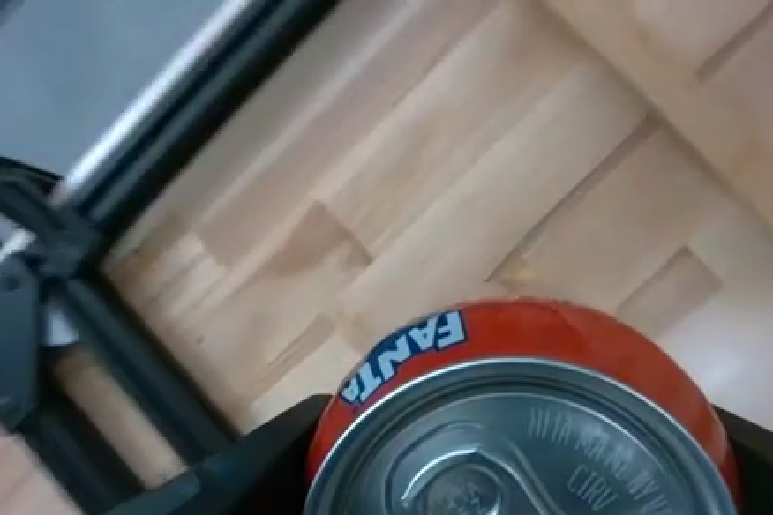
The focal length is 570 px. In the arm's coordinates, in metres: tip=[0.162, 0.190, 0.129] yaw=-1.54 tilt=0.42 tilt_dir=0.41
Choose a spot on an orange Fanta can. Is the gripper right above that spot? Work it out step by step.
Orange Fanta can: pixel (523, 512)
Going straight down, the gripper lands at: (506, 422)
Error right in the image ≈ 0.005 m
Error up in the image ≈ -0.007 m
Image right, in the arm's axes = (cos(yaw), sin(yaw)) = (cos(-1.54), sin(-1.54)) = (0.031, -1.000)
Image up, in the arm's axes = (-sin(yaw), cos(yaw)) = (1.000, 0.031)
Move = error right × image right + error up × image up = 0.005 × (0.031, -1.000) + (-0.007) × (1.000, 0.031) = (-0.007, -0.005) m
Target = tip + move = (0.162, 0.190) + (-0.007, -0.005) = (0.155, 0.185) m
Length of the move = √((-0.007)² + (-0.005)²) = 0.009 m
Lined up (within 0.02 m)? 0.009 < 0.02, so yes
